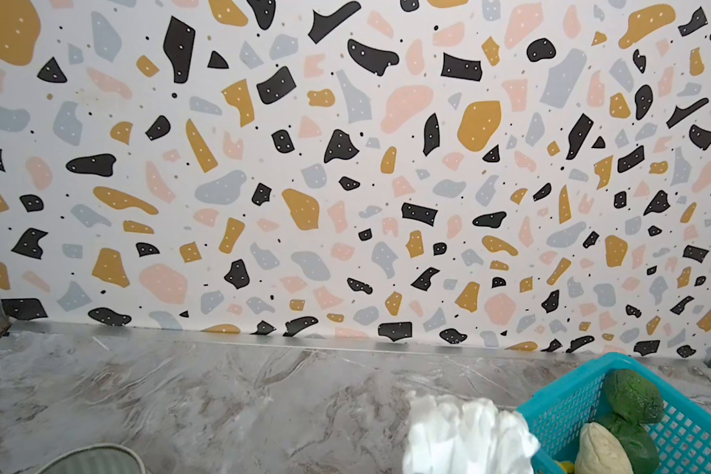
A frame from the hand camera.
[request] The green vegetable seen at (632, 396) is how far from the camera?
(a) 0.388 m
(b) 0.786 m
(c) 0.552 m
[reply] c
